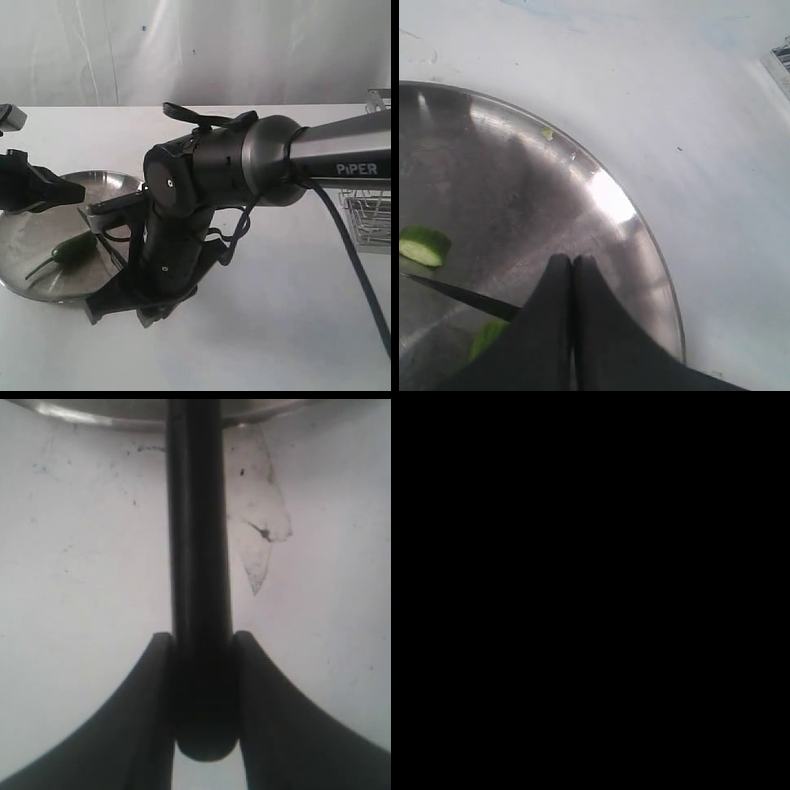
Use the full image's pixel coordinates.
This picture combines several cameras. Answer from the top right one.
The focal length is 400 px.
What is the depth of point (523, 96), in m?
0.297
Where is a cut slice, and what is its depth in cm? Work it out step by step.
Pixel: (423, 247)
Opposite edges: (400, 234), (446, 255)
Size in pixels = √((446 - 400)² + (255 - 234)²) = 51 px
Real size ≈ 2.4 cm
Depth = focal length · real size / size in pixels = 400 · 2.4 / 51 = 18.8 cm
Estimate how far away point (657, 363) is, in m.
0.066
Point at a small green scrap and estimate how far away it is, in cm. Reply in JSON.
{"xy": [548, 133], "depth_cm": 26.9}
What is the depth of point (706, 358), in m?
0.245
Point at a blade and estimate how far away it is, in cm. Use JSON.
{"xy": [463, 296], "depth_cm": 21.0}
